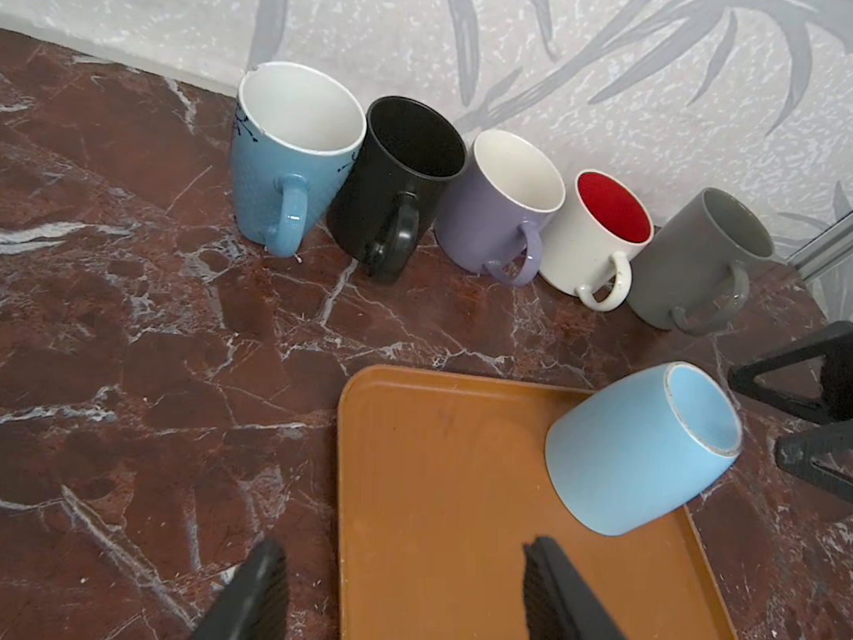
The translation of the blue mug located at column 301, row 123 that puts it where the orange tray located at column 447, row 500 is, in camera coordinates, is 101 mm right, 233 mm down and 49 mm back.
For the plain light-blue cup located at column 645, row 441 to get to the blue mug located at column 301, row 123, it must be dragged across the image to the left.
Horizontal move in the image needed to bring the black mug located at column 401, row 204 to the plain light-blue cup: right.
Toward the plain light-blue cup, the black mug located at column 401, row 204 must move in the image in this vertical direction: down.
